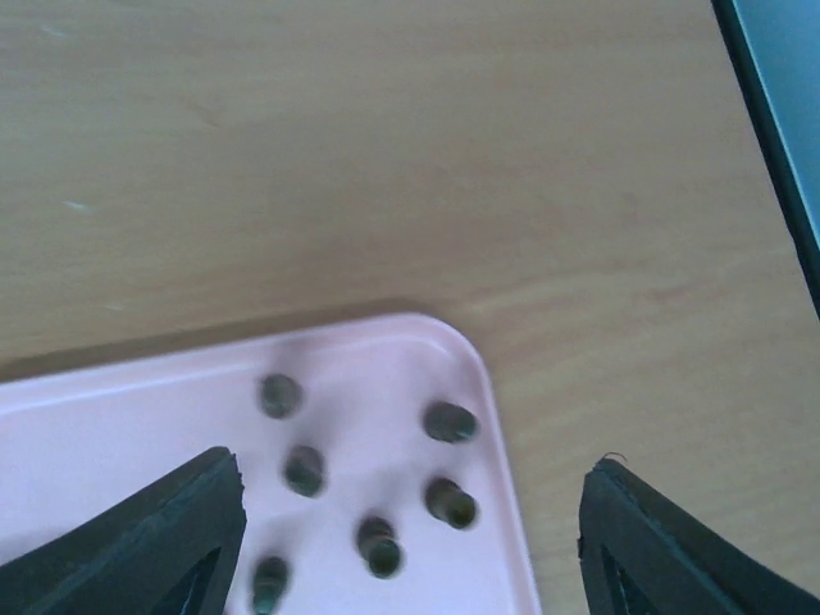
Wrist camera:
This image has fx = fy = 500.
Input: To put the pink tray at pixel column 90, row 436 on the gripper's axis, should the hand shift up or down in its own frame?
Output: Move down.
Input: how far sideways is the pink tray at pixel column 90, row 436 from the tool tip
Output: Best guess: 5.0 inches to the left.
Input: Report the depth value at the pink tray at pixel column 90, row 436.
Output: Maybe 7.6 inches.
